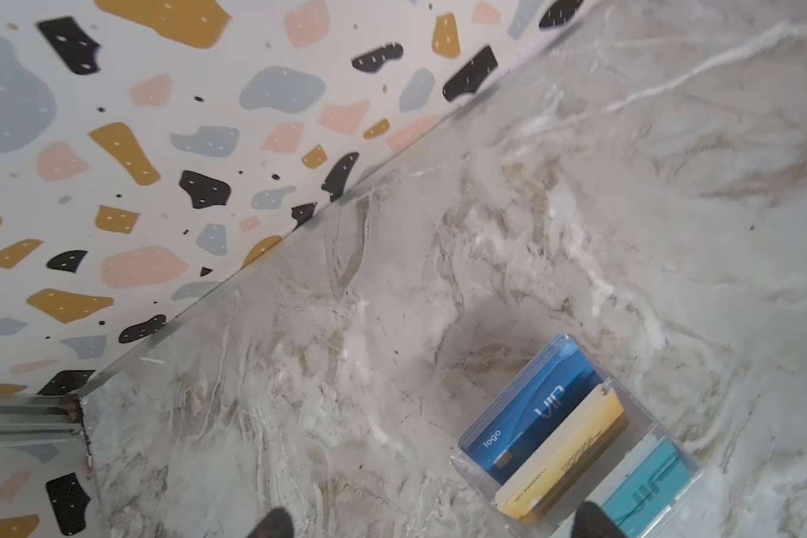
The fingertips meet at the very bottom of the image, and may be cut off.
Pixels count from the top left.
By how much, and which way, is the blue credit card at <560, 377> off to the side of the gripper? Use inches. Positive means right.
+3
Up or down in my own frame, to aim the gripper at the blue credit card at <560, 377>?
down
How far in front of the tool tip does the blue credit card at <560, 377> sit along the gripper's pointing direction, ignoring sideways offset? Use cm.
13
